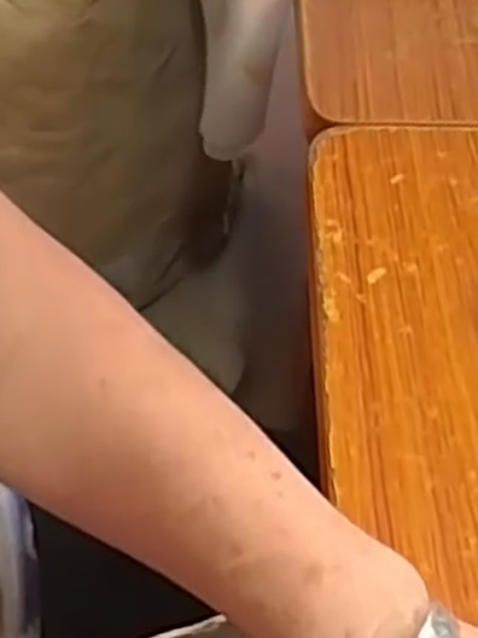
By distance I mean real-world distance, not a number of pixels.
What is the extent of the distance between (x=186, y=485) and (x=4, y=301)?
0.09 m

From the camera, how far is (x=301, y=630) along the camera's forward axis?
281 millimetres

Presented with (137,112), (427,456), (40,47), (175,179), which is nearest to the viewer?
(427,456)

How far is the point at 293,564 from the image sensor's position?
0.29 m

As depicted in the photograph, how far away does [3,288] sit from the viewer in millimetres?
320

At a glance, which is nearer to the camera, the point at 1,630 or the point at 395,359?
the point at 395,359

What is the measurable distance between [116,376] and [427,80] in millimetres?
233

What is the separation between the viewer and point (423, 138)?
424 millimetres

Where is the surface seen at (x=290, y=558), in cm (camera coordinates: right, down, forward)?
(1.7, 7.6, 29.0)

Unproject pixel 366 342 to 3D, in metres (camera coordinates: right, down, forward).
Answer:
(0.055, 0.010, 0.381)

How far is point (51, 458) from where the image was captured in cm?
31.3

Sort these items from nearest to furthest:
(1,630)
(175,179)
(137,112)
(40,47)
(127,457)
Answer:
(127,457), (1,630), (40,47), (137,112), (175,179)

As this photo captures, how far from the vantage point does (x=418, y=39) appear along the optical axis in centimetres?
45.4

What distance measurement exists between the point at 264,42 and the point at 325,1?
58 millimetres

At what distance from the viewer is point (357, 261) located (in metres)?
0.40

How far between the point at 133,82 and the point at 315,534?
48.9 cm

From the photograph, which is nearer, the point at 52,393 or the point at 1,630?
the point at 52,393

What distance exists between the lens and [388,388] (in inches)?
14.62

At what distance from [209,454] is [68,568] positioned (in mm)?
261

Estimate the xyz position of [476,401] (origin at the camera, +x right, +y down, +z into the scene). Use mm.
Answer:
(99, 34, 369)

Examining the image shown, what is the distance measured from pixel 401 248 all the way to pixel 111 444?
16.6 cm

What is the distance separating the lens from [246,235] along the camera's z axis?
109.8cm

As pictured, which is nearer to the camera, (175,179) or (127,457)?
(127,457)
